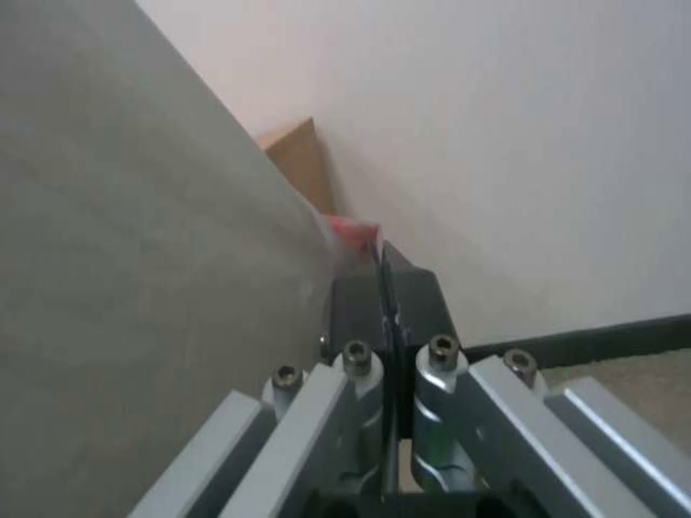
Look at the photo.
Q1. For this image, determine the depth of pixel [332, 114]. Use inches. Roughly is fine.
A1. 23 in.

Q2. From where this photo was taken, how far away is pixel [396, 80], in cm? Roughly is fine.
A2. 55 cm.

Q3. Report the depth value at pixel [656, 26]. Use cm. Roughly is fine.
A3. 46 cm.

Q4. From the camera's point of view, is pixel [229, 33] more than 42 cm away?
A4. Yes.

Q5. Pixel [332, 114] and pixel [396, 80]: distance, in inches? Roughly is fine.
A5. 4 in.

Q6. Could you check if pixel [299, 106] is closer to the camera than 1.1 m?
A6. Yes.

